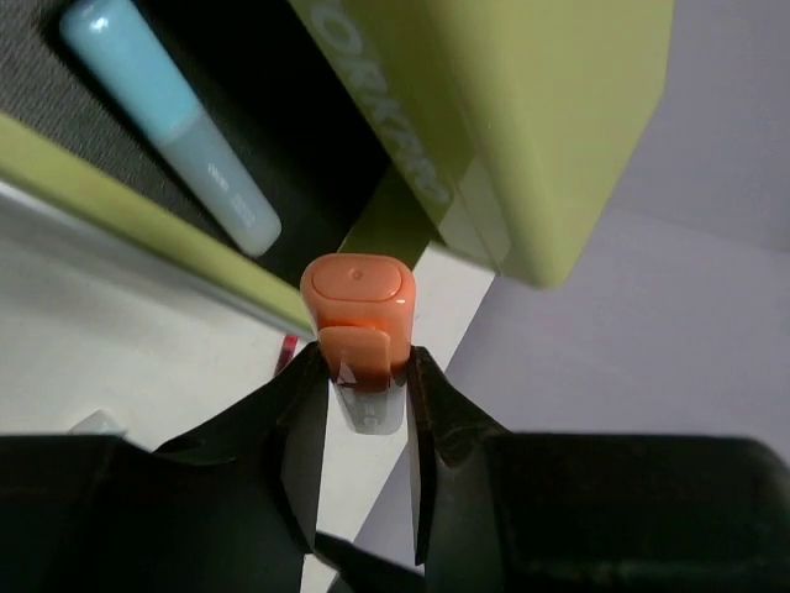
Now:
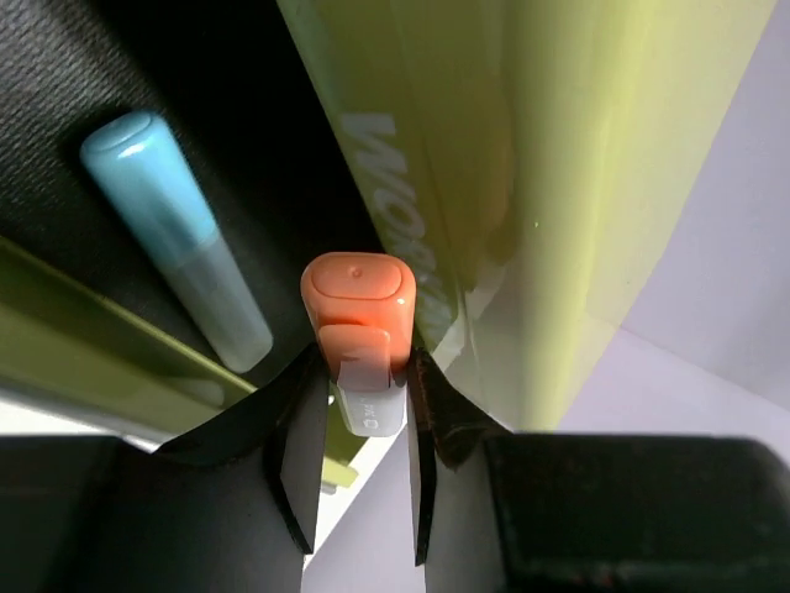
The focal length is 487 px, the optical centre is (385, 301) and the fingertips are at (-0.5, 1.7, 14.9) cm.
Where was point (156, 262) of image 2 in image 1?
[147, 136]
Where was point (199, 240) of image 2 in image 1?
[183, 113]
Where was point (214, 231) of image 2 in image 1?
[196, 105]
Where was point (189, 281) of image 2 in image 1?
[183, 155]
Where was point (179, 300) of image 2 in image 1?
[178, 176]
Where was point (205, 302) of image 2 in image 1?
[203, 178]
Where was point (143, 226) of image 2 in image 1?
[128, 99]
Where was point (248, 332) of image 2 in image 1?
[253, 213]
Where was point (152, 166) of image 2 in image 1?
[122, 36]
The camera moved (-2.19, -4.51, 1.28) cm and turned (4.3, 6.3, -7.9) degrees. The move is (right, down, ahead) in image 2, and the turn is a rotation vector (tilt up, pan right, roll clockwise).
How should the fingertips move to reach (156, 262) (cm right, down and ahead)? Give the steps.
Match in image 1: (147, 136)
Lens distortion: small
Without the rotation = (147, 136) rotated by (-4.3, -6.3, 7.9) degrees = (108, 132)
Shift in y = 132 - 262 = -130 px
Pixels from centre = 132 - 301 = -169 px
Depth = (focal length * move down - pixels from centre * move ahead) / shift = (487 * (-4.51) - (-169) * 1.28) / (-130) = (-2196.37 - (-216.32)) / (-130) = -1980.05 / (-130) = 15.2 cm
Right of the camera = (x - centre x) * depth / focal length = (156 - 385) * 15.2 / 487 = -7.1 cm
Down from the camera = (y - centre y) * depth / focal length = (262 - 301) * 15.2 / 487 = -1.2 cm
From the fingertips = (right, down, depth) - fingertips = (-7.1, -1.2, 15.2) - (-0.5, 1.7, 14.9) = (-6.6, -2.9, 0.3) cm
If I closed now, would that point be between the fingertips? no
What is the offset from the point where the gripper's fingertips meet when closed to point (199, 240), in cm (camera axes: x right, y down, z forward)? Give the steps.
Match in image 1: (183, 113)
Lens distortion: small
Without the rotation = (183, 113) rotated by (-4.3, -6.3, 7.9) degrees = (151, 116)
Shift in y = 116 - 240 = -124 px
Pixels from centre = 116 - 301 = -185 px
Depth = (focal length * move down - pixels from centre * move ahead) / shift = (487 * (-4.51) - (-185) * 1.28) / (-124) = (-2196.37 - (-236.8)) / (-124) = -1959.57 / (-124) = 15.8 cm
Right of the camera = (x - centre x) * depth / focal length = (199 - 385) * 15.8 / 487 = -6.0 cm
Down from the camera = (y - centre y) * depth / focal length = (240 - 301) * 15.8 / 487 = -2.0 cm
From the fingertips = (right, down, depth) - fingertips = (-6.0, -2.0, 15.8) - (-0.5, 1.7, 14.9) = (-5.5, -3.7, 0.9) cm
If I closed now, would that point be between the fingertips? no
